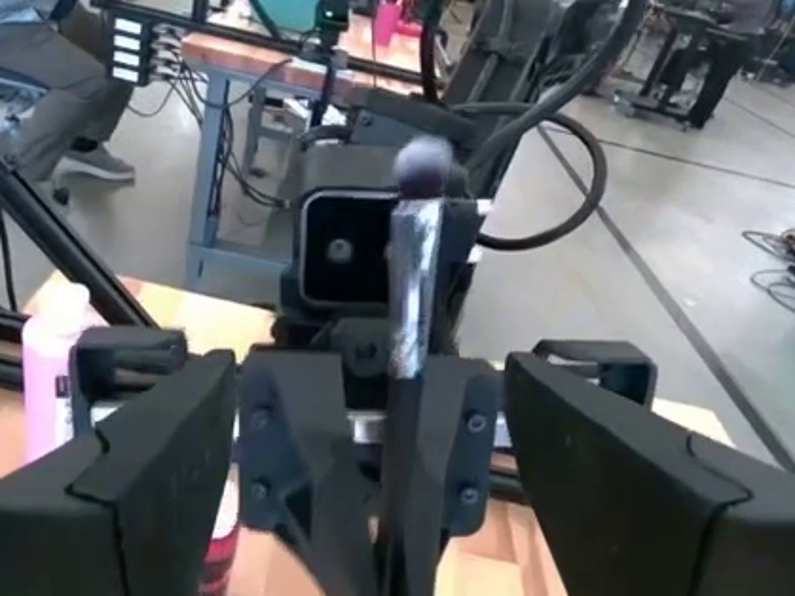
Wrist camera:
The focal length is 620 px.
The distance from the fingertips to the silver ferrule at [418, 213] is 31 mm.
